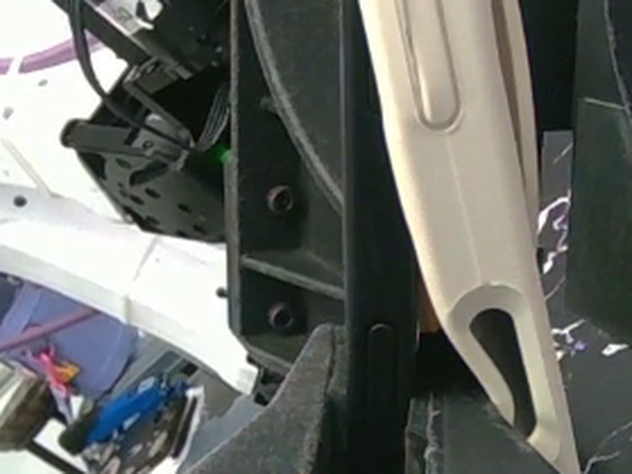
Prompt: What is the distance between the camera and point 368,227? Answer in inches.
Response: Approximately 4.6in.

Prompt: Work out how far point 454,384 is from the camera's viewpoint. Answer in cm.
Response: Somewhere near 11.5cm.

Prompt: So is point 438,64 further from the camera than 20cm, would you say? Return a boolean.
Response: False

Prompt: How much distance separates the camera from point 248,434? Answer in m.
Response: That's 0.100m.

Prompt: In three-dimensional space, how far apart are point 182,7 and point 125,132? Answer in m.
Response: roughly 0.090m

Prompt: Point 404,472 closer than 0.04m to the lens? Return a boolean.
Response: False

